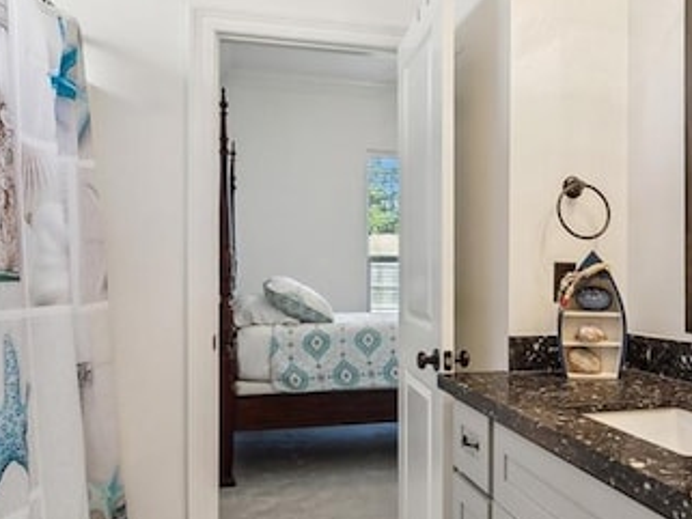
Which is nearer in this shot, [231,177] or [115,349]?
[115,349]

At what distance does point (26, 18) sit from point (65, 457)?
4.05 ft

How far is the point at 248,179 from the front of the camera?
602 cm

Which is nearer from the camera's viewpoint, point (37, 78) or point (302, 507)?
point (37, 78)

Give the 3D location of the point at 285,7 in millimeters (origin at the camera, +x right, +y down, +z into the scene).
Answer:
(-218, -976, 2603)

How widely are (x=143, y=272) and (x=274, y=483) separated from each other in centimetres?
170

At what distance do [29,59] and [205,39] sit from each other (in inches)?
29.6

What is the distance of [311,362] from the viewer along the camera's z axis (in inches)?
152

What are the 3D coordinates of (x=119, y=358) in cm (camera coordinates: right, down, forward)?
(-79, 36, 246)

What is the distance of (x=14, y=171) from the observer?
70.2 inches

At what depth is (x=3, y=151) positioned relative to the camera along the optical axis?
5.68 feet

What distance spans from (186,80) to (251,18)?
346 millimetres

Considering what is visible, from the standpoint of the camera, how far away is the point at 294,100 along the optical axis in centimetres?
608

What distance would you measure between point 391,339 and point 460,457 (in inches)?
89.9

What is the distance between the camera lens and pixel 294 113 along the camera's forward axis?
19.9ft

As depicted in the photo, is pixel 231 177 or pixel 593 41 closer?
pixel 593 41

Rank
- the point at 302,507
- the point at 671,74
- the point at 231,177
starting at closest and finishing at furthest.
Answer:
the point at 671,74 < the point at 302,507 < the point at 231,177

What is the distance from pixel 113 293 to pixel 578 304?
163 cm

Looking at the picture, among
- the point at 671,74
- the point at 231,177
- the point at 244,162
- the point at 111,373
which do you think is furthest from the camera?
the point at 244,162

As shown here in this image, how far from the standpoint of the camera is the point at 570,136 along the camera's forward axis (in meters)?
1.90

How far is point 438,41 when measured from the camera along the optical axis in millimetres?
1878

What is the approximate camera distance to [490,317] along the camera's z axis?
2.01m

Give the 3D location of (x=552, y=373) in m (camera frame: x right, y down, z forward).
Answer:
(0.59, 0.32, 1.78)
